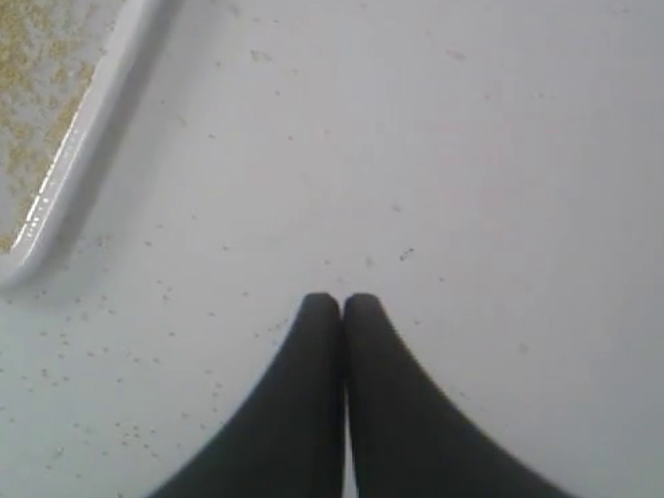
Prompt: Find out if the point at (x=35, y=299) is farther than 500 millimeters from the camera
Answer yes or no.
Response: No

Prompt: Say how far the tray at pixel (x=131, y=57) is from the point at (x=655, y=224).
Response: 252 millimeters

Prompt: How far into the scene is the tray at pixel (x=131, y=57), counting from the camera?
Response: 299 millimeters

